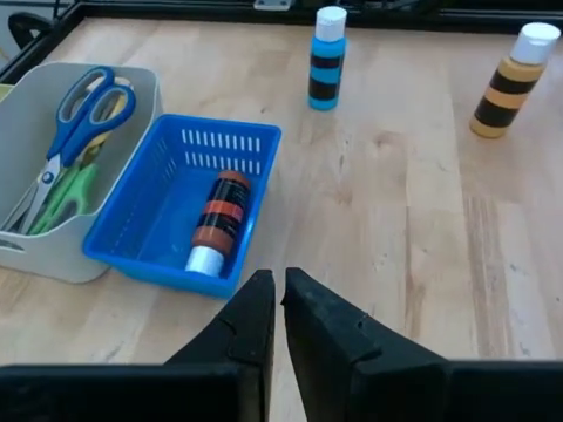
Distance from the fingertips to the red-and-black bottle @ column 218, row 223: 18.8 cm.
Distance from the fingertips to the brown-striped bottle @ column 513, row 81: 33.9 cm.
Distance from the fingertips to the blue tray @ column 131, row 211: 22.7 cm.
